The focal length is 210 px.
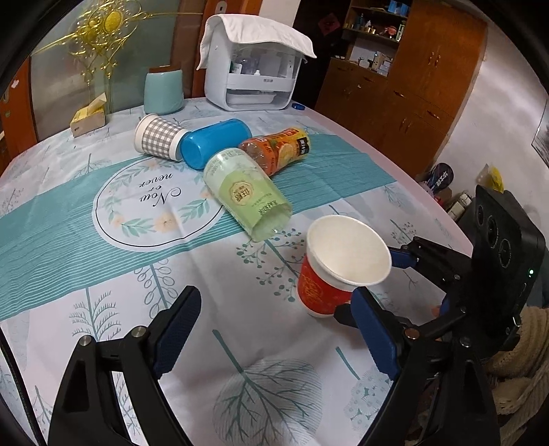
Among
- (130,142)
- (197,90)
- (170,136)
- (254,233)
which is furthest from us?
(197,90)

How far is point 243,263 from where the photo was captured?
0.213 m

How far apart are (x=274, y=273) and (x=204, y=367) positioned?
114 mm

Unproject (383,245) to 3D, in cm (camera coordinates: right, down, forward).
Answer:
(9.2, 1.1, 15.9)

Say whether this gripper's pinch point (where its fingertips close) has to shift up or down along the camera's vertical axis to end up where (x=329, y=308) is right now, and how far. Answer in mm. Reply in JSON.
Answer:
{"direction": "down", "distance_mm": 29}

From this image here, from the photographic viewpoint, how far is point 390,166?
0.507 meters

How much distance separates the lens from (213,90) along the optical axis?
0.475m

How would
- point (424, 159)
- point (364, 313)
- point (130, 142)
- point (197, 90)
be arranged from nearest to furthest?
point (364, 313) → point (130, 142) → point (197, 90) → point (424, 159)

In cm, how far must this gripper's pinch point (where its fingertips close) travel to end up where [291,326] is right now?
7.1

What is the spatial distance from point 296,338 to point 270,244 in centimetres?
10.8

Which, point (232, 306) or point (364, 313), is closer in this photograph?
point (364, 313)

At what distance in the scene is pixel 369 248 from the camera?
161 mm

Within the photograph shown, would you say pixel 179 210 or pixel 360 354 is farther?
pixel 179 210

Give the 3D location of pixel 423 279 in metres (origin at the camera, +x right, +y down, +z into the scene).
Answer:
(0.224, 0.069, 0.250)

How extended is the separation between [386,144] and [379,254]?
1.848m

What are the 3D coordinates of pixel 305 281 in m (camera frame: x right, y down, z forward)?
(0.026, 0.039, 0.167)

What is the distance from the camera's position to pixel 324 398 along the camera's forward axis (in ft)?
0.445

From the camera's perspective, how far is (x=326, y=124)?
60.9 centimetres

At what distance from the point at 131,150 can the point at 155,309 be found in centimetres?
31.1

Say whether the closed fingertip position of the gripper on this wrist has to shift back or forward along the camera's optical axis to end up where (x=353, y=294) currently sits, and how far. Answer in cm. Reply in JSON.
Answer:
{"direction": "back", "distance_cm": 2.3}

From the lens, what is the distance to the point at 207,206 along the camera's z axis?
10.03 inches

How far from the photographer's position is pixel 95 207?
0.209 m

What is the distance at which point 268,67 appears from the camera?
475mm

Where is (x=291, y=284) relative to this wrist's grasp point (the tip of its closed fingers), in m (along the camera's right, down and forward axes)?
(0.019, 0.017, 0.079)

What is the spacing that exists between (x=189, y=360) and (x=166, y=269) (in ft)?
0.297

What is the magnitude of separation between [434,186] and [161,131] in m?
2.128

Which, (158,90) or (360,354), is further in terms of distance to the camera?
(158,90)
